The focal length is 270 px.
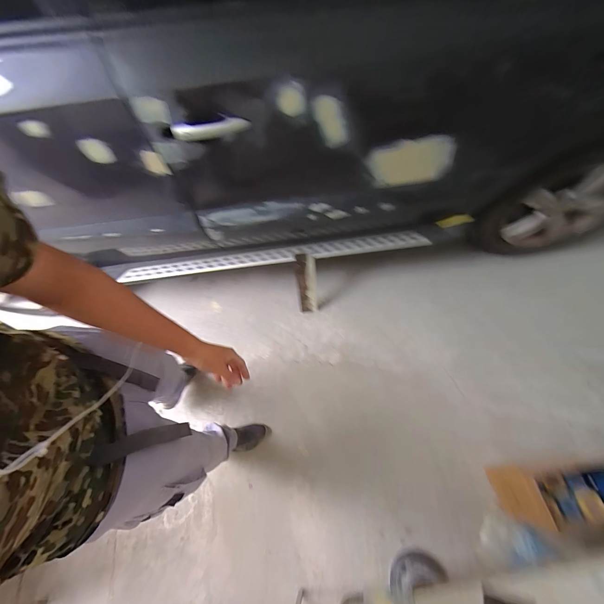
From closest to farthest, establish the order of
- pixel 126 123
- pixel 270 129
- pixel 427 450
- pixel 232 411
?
pixel 126 123, pixel 270 129, pixel 427 450, pixel 232 411

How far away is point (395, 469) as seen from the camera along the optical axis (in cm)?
106.6

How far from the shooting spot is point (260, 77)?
668 millimetres

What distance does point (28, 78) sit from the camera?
0.642 m

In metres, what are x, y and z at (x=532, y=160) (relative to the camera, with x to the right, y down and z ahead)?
(0.842, -0.516, 0.971)

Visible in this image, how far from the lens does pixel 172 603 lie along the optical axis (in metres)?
0.970

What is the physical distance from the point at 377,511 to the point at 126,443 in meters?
0.980

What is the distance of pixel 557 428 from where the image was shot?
107.3 cm

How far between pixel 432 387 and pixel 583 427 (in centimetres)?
59.6

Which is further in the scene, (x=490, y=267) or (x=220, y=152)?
(x=490, y=267)

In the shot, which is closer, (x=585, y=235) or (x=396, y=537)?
(x=396, y=537)

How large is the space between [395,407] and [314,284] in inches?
26.31

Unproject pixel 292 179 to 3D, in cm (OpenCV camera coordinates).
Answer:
(-3.9, -50.8, 110.1)

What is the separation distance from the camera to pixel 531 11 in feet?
2.145

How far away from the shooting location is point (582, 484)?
85.5 centimetres

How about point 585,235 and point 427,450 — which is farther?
point 585,235

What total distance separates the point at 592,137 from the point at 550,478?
3.702ft

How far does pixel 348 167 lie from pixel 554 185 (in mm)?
911

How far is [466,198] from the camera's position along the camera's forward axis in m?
1.076

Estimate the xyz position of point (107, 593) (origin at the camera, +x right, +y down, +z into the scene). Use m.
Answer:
(-0.734, 1.099, 1.004)

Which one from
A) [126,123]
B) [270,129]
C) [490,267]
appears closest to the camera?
[126,123]

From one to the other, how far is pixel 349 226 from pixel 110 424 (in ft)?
3.348

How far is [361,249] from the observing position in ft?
3.953
